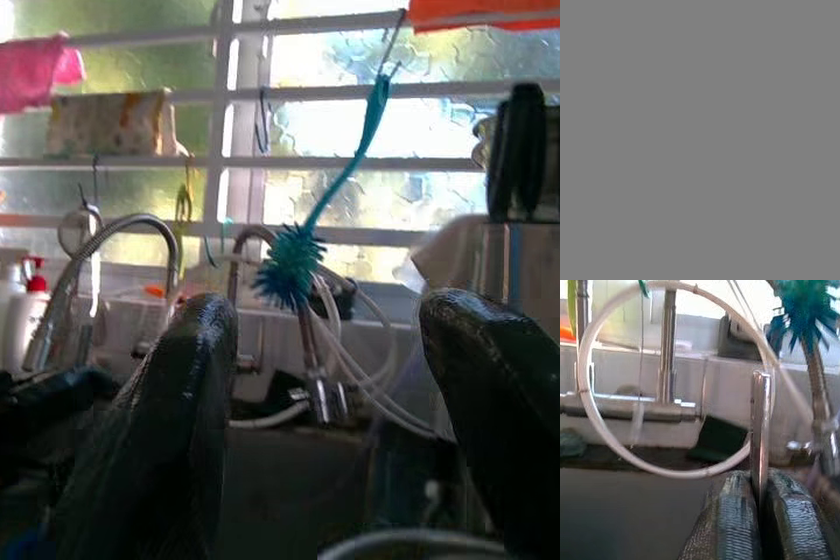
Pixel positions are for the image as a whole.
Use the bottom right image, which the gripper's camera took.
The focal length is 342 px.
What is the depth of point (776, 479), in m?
0.09
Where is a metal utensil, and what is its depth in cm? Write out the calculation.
Pixel: (760, 426)
Endpoints: (758, 510), (761, 372)
Apparent size = sqrt((761 - 758)**2 + (510 - 372)**2) = 138 px
Physical size ~ 3.5 cm
Depth = focal length * physical size / apparent size = 342 * 3.5 / 138 = 8.7 cm
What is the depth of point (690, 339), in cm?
48.6
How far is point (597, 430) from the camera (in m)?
0.38
